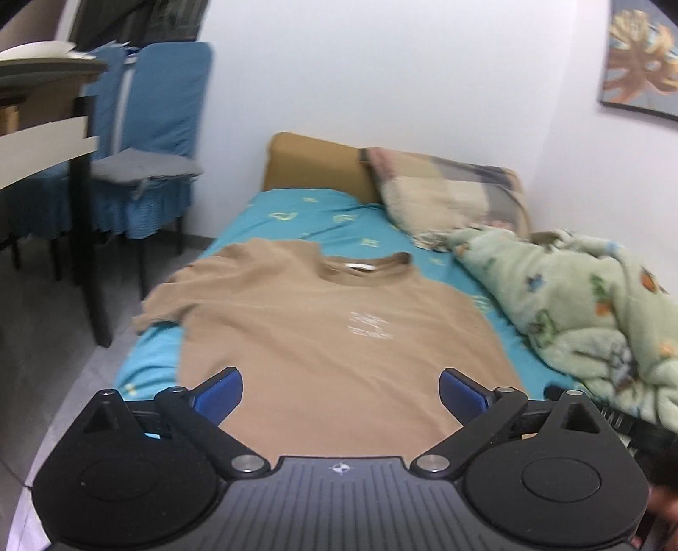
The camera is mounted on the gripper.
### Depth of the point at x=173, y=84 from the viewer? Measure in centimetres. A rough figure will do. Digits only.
90

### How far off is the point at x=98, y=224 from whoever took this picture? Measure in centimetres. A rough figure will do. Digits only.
77

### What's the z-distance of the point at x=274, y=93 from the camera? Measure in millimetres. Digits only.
1004

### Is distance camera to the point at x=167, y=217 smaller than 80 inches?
Yep.

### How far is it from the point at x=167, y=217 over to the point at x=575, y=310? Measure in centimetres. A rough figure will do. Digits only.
121

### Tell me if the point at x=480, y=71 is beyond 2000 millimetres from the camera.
Nope.

